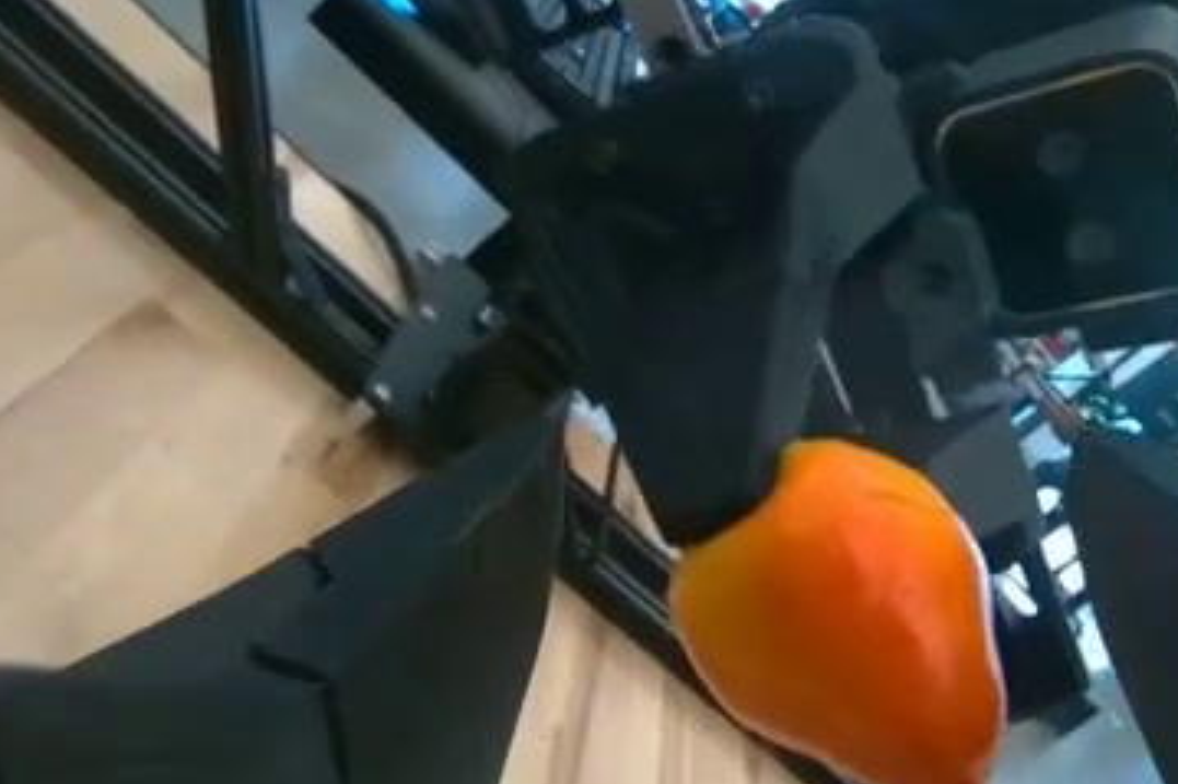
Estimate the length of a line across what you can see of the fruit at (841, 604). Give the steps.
True size ≈ 3.2 cm
Edge pixels: (713, 534), (1006, 695)
Apparent size = √((1006 − 713)² + (695 − 534)²) = 334 px
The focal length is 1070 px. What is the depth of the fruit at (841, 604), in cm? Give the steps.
Depth = focal length × true size ÷ apparent size = 1070 × 3.2 ÷ 334 = 10.3 cm
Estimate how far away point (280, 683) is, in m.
0.06
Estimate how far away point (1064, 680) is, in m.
0.20
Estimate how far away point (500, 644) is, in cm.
8.6
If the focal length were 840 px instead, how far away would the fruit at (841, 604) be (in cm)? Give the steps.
Depth = focal length × true size ÷ apparent size = 840 × 3.2 ÷ 334 = 8.0 cm
